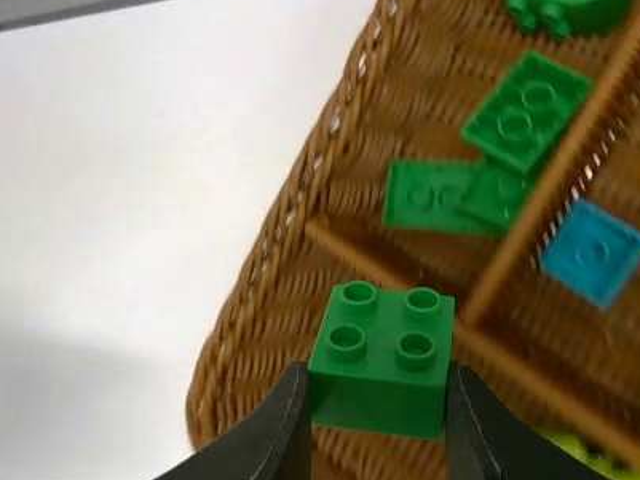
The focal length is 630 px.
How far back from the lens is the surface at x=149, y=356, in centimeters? Around 40.9cm
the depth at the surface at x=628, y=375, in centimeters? Around 24.5cm
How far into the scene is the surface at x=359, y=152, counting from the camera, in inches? Around 11.5in
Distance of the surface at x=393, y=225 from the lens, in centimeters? Around 28.2cm
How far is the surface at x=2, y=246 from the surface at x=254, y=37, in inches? Around 10.5in
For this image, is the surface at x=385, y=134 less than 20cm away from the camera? Nope
